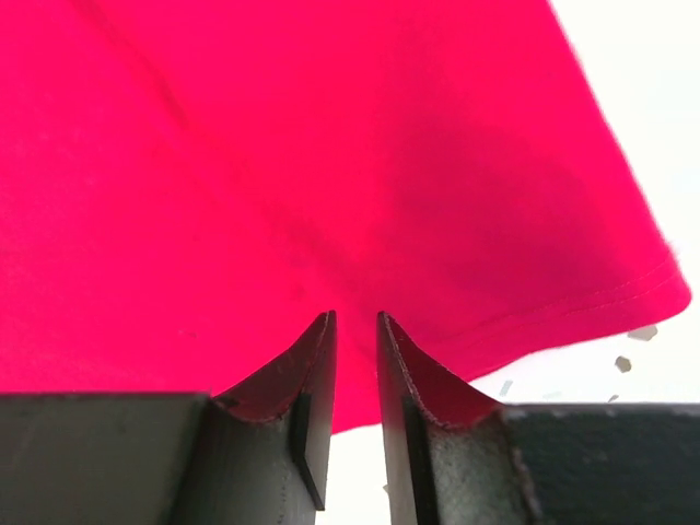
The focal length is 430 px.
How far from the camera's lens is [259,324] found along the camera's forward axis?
19.2 cm

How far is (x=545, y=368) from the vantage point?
19.3 cm

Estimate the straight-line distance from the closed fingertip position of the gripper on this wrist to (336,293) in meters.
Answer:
0.032

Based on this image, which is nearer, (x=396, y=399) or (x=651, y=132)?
(x=396, y=399)

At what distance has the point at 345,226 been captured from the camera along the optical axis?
0.163 meters

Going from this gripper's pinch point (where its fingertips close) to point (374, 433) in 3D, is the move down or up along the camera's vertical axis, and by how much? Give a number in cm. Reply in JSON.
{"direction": "down", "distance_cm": 6.8}

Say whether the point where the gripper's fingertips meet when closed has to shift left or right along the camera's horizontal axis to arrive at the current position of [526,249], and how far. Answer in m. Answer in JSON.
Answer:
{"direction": "right", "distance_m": 0.064}

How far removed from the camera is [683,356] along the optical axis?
0.599ft

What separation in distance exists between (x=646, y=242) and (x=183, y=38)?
171 mm

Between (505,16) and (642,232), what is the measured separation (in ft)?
0.287

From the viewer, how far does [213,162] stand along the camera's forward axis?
0.508ft

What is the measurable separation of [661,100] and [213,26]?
14.1cm

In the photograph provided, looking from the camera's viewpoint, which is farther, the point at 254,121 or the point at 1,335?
the point at 1,335

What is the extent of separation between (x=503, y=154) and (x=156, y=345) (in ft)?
0.571

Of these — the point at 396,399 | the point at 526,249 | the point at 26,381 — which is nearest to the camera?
the point at 396,399

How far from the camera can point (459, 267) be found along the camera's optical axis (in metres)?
0.167

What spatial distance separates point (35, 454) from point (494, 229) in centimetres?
14.8

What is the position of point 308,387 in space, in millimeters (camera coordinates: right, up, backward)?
(-10, -23, -82)

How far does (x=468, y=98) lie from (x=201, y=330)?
148mm

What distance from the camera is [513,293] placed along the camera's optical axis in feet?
0.557

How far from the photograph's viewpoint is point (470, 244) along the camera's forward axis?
0.161 meters

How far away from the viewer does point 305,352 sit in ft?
0.335

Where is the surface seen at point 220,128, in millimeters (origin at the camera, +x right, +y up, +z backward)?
(-48, 49, -148)

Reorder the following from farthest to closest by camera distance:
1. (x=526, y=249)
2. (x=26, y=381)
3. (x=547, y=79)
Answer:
1. (x=26, y=381)
2. (x=526, y=249)
3. (x=547, y=79)

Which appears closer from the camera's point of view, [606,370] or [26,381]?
[606,370]

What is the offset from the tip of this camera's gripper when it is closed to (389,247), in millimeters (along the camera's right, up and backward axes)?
(13, 26, -16)

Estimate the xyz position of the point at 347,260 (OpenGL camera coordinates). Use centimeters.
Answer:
(-0.5, 0.3, -17.1)
